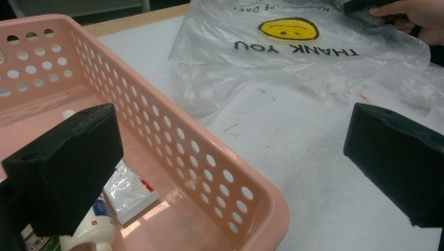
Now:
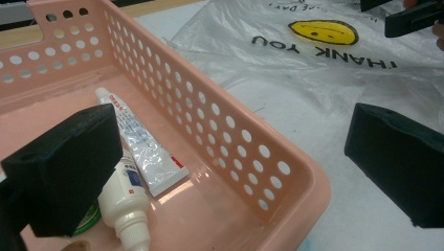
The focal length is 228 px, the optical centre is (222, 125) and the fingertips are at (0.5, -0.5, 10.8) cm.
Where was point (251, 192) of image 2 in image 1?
[221, 215]
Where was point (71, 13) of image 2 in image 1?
[35, 34]
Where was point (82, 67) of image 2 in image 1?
[49, 88]
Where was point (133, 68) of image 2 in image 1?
[103, 89]
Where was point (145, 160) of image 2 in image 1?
[113, 186]
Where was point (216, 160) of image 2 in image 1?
[187, 182]
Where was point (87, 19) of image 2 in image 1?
[53, 40]
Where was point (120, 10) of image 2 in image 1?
[86, 31]
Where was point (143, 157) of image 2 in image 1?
[112, 182]
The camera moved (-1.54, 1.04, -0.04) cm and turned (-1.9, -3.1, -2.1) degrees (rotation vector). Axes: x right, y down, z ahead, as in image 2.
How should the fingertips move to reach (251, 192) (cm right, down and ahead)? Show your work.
In image 1: (221, 215)
Lens distortion: small
Without the rotation = (221, 215) rotated by (1.9, 3.1, 2.1) degrees = (230, 207)
Shift in x = 230 - 251 = -21 px
Pixels from centre = 230 - 222 = 8 px
Depth = (focal length × move right - pixels from centre × move ahead) / shift = (228 × (-1.54) - 8 × (-0.04)) / (-21) = (-351.12 - (-0.32)) / (-21) = -350.8 / (-21) = 16.7 cm
Right of the camera = (x - centre x) × depth / focal length = (251 - 222) × 16.7 / 228 = 2.1 cm
Down from the camera = (y - centre y) × depth / focal length = (192 - 125) × 16.7 / 228 = 4.9 cm
Offset = (right, down, depth) - fingertips = (2.1, 4.9, 16.7) - (0.5, -0.5, 10.8) = (1.6, 5.4, 5.9) cm
Between the fingers? no
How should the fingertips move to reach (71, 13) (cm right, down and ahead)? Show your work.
In image 1: (35, 34)
Lens distortion: small
Without the rotation = (35, 34) rotated by (1.9, 3.1, 2.1) degrees = (56, 23)
Shift in x = 56 - 71 = -15 px
Pixels from centre = 56 - 222 = -166 px
Depth = (focal length × move right - pixels from centre × move ahead) / shift = (228 × (-1.54) - (-166) × (-0.04)) / (-15) = (-351.12 - 6.64) / (-15) = -357.76 / (-15) = 23.9 cm
Right of the camera ≈ -16.0 cm
Down from the camera ≈ -12.0 cm
Offset = (right, down, depth) - fingertips = (-16.0, -12.0, 23.9) - (0.5, -0.5, 10.8) = (-16.5, -11.5, 13.1) cm
Between the fingers? no
